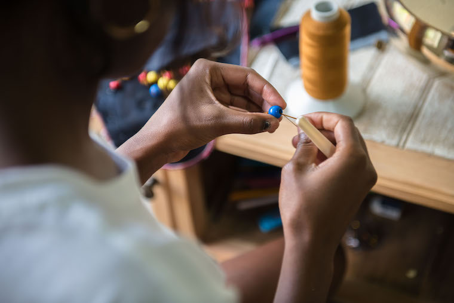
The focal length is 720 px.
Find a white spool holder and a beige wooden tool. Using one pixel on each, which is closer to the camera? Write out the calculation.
White spool holder: at (318, 105), depth ≈ 83.7 cm
Beige wooden tool: at (316, 137), depth ≈ 70.0 cm
Comparison: 70.0 < 83.7
Answer: beige wooden tool
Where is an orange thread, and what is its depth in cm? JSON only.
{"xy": [324, 55], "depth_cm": 78.7}
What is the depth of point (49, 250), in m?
0.523
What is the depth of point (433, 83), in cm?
84.5
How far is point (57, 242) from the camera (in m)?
0.524
